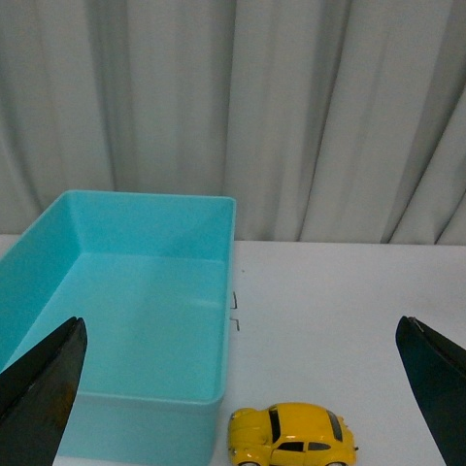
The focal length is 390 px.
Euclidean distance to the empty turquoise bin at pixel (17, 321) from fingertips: 15.2 inches
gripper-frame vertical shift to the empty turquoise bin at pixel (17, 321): down by 8.6 inches
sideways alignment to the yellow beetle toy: right by 2.4 inches
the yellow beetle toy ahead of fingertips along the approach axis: 4.2 inches
